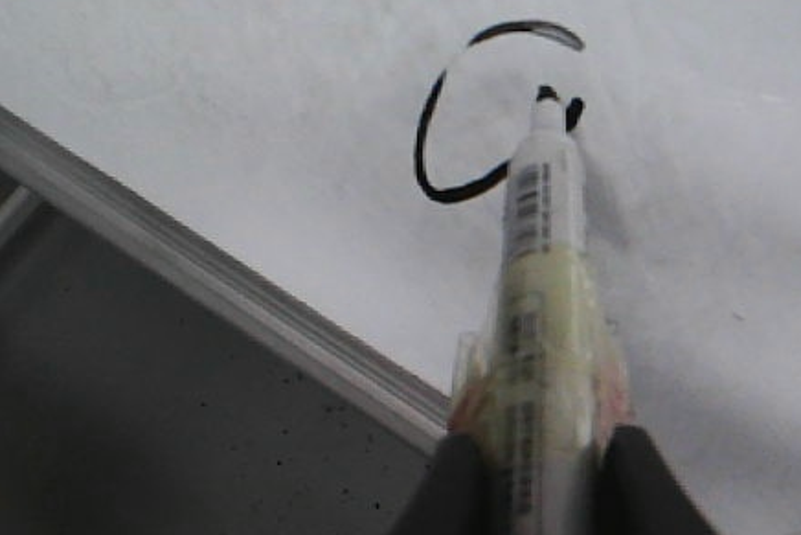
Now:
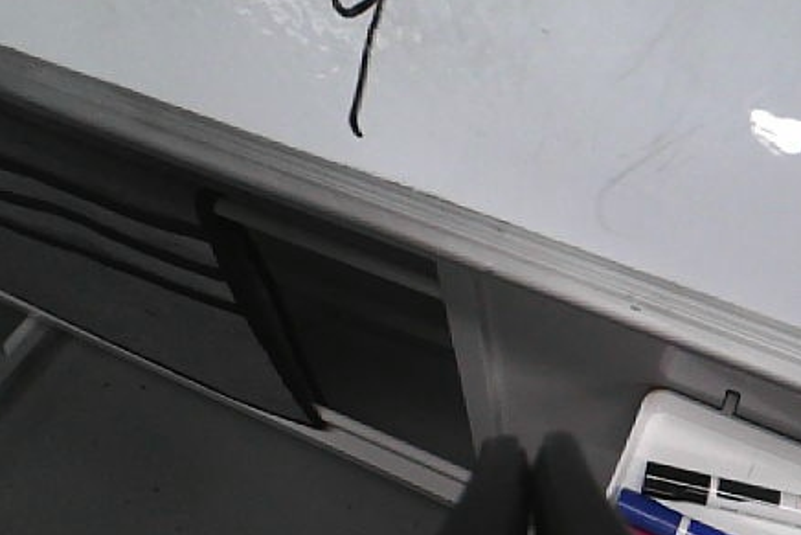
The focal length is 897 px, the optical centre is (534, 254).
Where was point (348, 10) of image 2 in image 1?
[438, 192]
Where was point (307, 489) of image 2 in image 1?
hidden
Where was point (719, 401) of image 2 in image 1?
out of view
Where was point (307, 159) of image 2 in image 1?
[366, 354]
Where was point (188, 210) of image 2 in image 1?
hidden
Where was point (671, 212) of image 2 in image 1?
out of view
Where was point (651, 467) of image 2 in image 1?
out of view
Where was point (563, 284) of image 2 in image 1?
out of view
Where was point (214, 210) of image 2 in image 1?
hidden
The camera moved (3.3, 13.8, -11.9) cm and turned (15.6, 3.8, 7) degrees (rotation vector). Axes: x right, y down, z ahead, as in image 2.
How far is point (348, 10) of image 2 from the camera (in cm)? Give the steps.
Match in image 1: (438, 192)
Lens distortion: small
Corrected for the turn = (438, 192) rotated by (-15.6, -3.8, -7) degrees = (383, 455)
Shift in y = 455 - 10 = 445 px
Pixels from centre = 455 - 254 = 201 px
Depth = (focal length * move down - pixels from centre * move ahead) / shift = (897 * 13.8 - 201 * (-11.9)) / 445 = (12378.6 - (-2391.9)) / 445 = 14770.5 / 445 = 33.2 cm
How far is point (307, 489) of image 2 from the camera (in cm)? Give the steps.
Match in image 1: hidden, so can't triangulate
Depth by eye: about 117.4 cm
